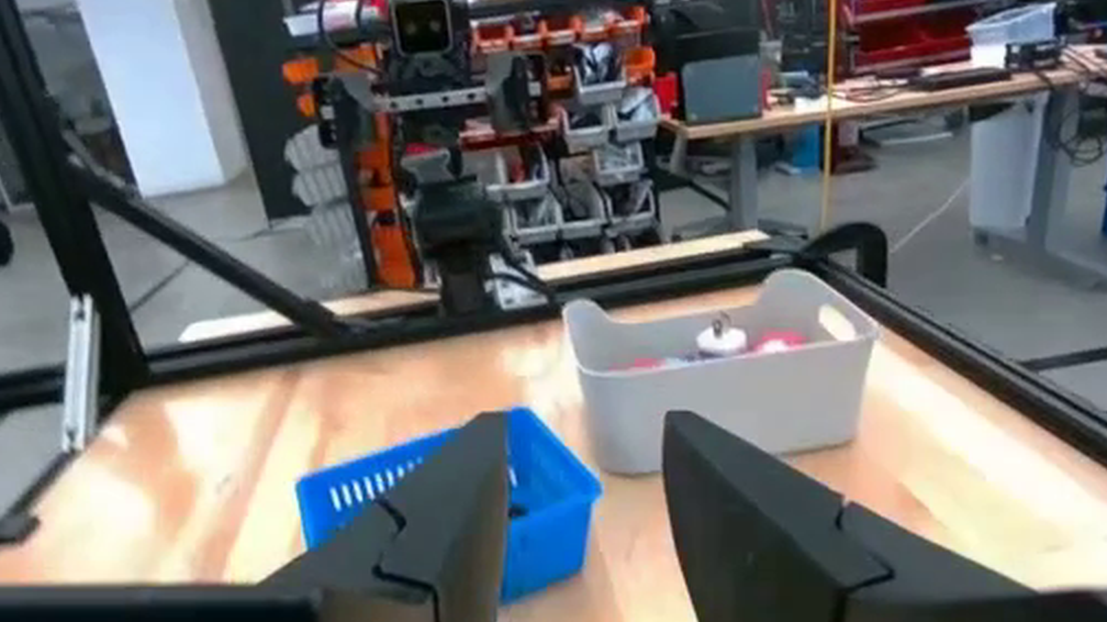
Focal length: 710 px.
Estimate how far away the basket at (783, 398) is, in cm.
44.3
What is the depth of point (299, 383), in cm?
69.7
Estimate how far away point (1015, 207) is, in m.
2.922
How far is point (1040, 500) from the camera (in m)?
0.396
